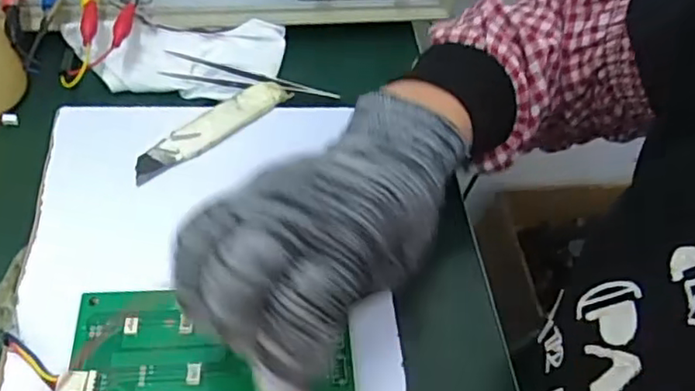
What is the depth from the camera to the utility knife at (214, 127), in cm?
38.6
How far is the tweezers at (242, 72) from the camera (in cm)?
42.5
